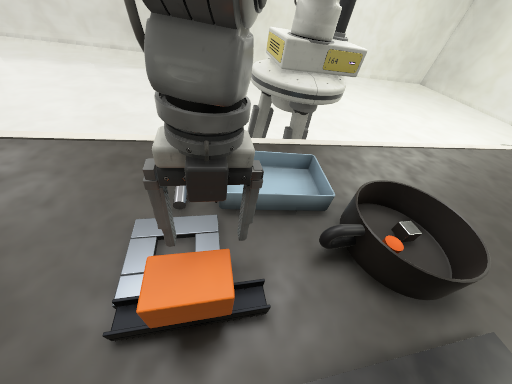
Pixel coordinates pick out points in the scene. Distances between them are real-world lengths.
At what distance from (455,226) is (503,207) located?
315 millimetres

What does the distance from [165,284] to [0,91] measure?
362.9cm

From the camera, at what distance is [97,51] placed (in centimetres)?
377.8

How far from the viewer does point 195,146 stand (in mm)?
145

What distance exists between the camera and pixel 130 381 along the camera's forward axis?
20.5 centimetres

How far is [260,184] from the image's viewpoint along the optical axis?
20.9 centimetres

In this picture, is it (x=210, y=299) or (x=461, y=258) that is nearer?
(x=210, y=299)

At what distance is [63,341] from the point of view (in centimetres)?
21.9

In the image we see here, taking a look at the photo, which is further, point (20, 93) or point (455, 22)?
point (455, 22)

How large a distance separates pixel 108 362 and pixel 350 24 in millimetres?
6222

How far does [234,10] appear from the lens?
0.100 metres

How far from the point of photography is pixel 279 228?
36.9cm

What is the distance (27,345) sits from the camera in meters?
0.213

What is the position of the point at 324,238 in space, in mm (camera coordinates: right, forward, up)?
(103, 306, -70)

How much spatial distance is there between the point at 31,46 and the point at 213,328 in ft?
18.407

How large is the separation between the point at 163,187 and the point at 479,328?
46.5 cm

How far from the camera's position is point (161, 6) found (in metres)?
0.106

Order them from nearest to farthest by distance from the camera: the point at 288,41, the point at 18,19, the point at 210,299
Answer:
1. the point at 210,299
2. the point at 288,41
3. the point at 18,19

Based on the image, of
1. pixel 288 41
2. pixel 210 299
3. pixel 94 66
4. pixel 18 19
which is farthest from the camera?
pixel 18 19

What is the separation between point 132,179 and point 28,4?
18.603 feet

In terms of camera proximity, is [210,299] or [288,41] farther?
[288,41]

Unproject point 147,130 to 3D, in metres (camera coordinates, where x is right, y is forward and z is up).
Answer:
(-1.119, 2.098, 0.634)

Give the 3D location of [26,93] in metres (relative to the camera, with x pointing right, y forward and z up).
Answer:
(-2.587, 2.293, 1.110)
